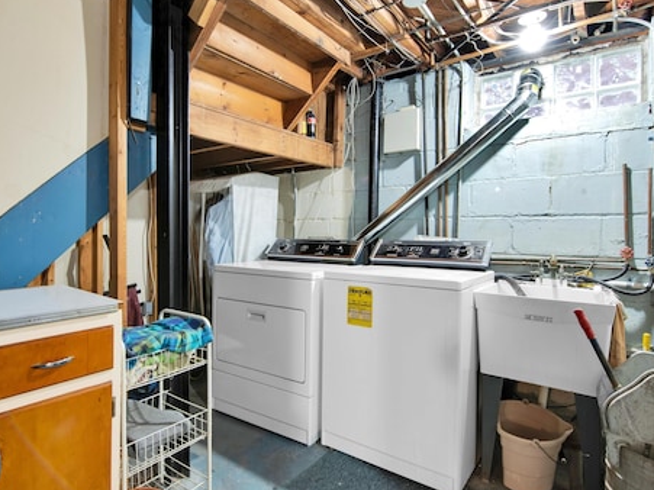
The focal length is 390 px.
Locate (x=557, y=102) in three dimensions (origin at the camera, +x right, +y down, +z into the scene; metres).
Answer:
(1.37, -0.86, 2.40)

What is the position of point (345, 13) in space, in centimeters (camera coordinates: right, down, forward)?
(10, -136, 224)

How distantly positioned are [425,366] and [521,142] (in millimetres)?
1552

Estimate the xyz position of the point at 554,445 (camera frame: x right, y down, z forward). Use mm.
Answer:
(987, 875, 1817)

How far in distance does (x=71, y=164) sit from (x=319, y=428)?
183cm

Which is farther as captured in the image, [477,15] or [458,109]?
[458,109]

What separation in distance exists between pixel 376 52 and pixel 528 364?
2037mm

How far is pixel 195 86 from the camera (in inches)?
88.1

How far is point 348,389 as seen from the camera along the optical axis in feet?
6.66

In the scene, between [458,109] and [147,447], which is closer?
[147,447]

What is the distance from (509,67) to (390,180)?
41.2 inches

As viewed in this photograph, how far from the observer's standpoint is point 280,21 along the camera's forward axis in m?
2.00

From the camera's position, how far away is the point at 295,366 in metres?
2.13

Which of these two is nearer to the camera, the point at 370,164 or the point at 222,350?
the point at 222,350

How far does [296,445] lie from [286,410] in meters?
0.18

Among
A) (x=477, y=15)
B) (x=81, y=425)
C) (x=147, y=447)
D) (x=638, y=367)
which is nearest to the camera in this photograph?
(x=81, y=425)

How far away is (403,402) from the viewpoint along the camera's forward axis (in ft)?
6.14

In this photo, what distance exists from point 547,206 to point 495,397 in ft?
3.97

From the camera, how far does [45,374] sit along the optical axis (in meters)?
1.04

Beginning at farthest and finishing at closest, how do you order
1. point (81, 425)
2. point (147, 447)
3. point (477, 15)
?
point (477, 15)
point (147, 447)
point (81, 425)

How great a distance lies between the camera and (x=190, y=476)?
180 cm

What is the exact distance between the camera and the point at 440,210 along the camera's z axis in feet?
8.99

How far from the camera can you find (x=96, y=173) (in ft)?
5.47
